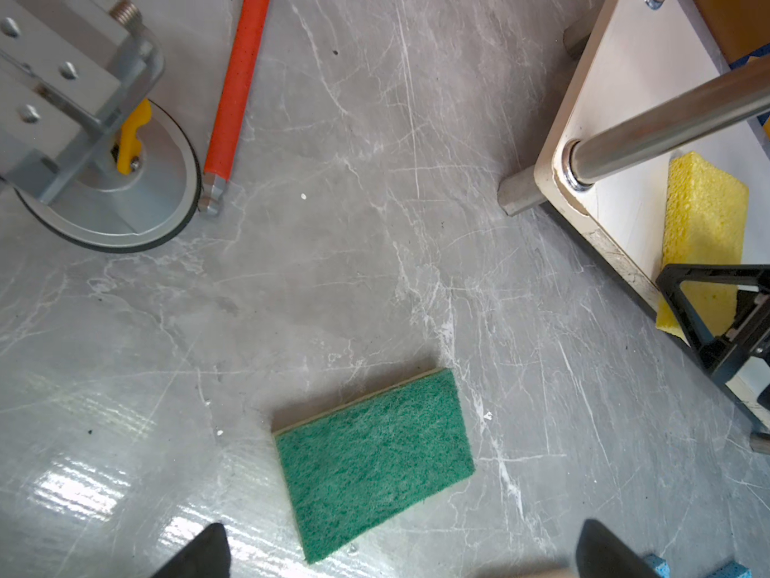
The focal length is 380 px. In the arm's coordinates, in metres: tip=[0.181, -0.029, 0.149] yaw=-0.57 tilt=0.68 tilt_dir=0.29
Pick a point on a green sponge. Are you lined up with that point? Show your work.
Green sponge: pixel (376, 458)
Going straight down, the gripper lands at: (304, 438)
Offset right in the picture ≈ 0.041 m
Offset up in the picture ≈ -0.015 m
Picture right, in the arm's axes = (cos(yaw), sin(yaw)) = (cos(-0.57), sin(-0.57)) = (0.842, -0.540)
Picture up, in the arm's axes = (-sin(yaw), cos(yaw)) = (0.540, 0.842)
Move = offset right × picture right + offset up × picture up = 0.041 × (0.842, -0.540) + (-0.015) × (0.540, 0.842) = (0.026, -0.035) m
Target = tip + move = (0.181, -0.029) + (0.026, -0.035) = (0.207, -0.064) m
Distance to move = √(0.026² + (-0.035)²) = 0.044 m
Lined up (within 0.02 m)? 0.044 ≥ 0.02, so no
